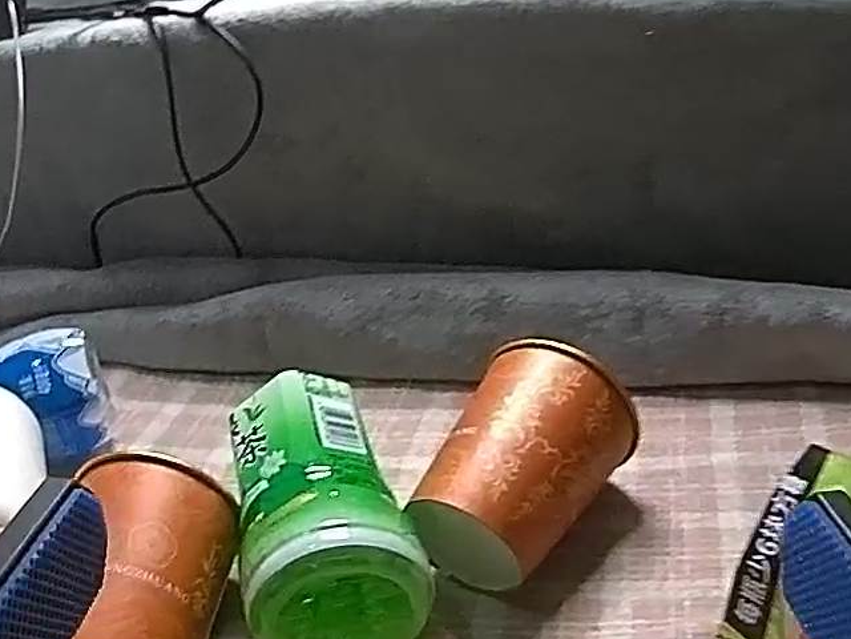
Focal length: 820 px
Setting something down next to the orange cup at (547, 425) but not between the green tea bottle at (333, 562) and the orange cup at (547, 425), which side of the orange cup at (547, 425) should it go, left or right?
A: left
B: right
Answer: B: right
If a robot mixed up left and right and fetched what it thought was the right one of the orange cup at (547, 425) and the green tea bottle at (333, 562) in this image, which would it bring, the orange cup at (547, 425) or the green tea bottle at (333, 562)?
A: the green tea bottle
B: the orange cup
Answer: A: the green tea bottle
